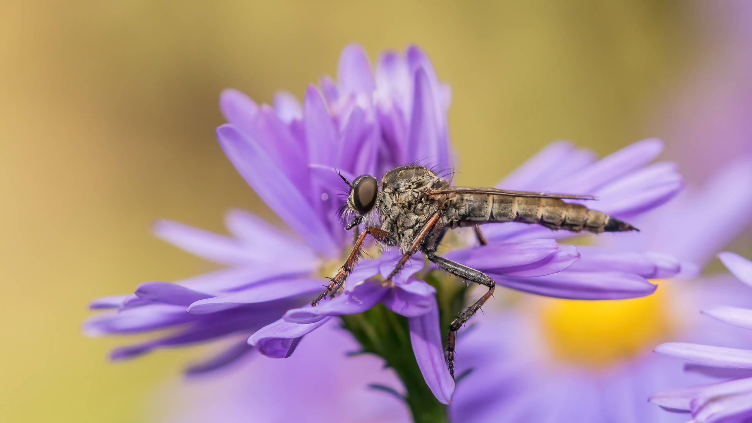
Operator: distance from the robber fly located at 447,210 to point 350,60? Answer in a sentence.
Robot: Going straight from the robber fly located at 447,210 to point 350,60 covers 11 millimeters.
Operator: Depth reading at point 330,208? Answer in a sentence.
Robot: Point 330,208 has a depth from the camera of 51 millimeters.
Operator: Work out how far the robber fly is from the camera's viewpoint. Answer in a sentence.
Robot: From where the picture was taken, the robber fly is about 48 millimeters away.
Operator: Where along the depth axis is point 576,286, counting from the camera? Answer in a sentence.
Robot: The distance between the lens and point 576,286 is 43 millimeters.
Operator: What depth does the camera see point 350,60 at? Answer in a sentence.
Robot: Point 350,60 lies at roughly 52 millimeters from the camera.
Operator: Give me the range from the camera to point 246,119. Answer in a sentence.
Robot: Point 246,119 is at a depth of 48 millimeters.
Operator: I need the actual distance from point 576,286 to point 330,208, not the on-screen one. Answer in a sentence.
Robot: From point 576,286 to point 330,208 it is 15 millimeters.
